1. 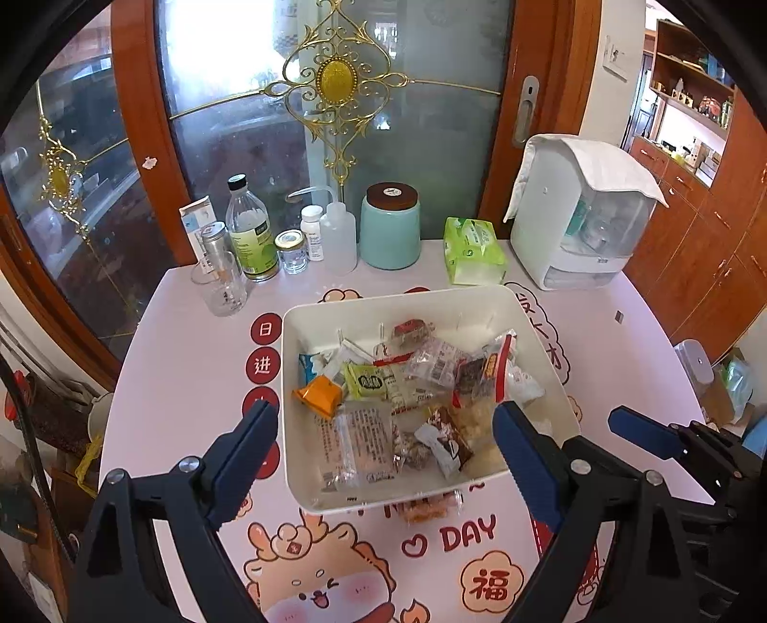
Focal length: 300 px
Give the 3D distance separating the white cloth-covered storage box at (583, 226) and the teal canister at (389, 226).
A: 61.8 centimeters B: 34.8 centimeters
B
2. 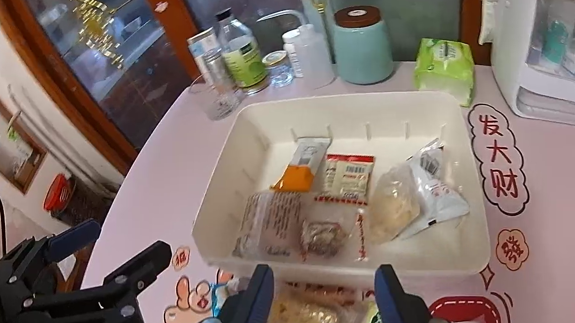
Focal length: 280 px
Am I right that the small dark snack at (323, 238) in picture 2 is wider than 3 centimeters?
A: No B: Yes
B
